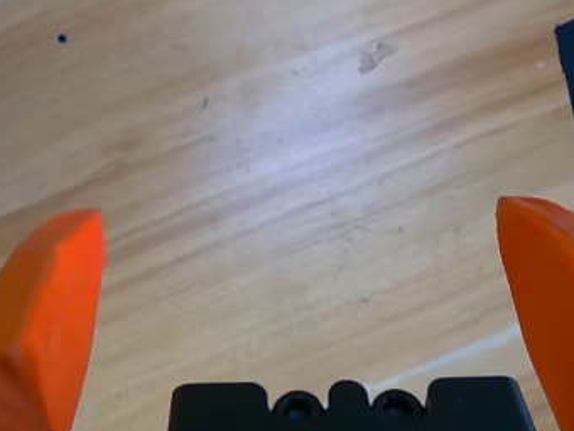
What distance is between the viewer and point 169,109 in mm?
257

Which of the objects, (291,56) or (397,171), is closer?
(291,56)

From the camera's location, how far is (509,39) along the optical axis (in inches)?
10.84

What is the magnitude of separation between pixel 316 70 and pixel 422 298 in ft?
0.380

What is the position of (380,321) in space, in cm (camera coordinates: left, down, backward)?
(-4.2, 4.8, -30.6)

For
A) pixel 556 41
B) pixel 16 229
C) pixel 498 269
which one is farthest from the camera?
pixel 498 269

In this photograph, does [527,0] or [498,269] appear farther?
[498,269]

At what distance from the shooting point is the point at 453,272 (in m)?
0.305

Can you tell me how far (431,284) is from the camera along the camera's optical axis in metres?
0.305

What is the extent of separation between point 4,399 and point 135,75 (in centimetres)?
17.8

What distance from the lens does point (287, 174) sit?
0.901ft

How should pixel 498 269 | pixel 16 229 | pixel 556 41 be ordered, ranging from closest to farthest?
pixel 16 229 → pixel 556 41 → pixel 498 269

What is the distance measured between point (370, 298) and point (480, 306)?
0.178 feet

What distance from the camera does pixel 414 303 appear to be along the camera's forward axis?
306 mm

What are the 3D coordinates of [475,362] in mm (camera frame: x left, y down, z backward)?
(-90, 70, -323)

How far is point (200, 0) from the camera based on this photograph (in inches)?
9.69

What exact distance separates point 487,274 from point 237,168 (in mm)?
127

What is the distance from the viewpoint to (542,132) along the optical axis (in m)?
0.292

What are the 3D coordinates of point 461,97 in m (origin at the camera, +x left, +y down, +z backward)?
(-0.073, -0.050, -0.279)

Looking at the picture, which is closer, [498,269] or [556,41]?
[556,41]

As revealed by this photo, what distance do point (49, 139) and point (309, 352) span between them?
146mm

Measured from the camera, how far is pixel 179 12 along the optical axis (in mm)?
246

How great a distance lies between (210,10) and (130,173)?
7.0cm
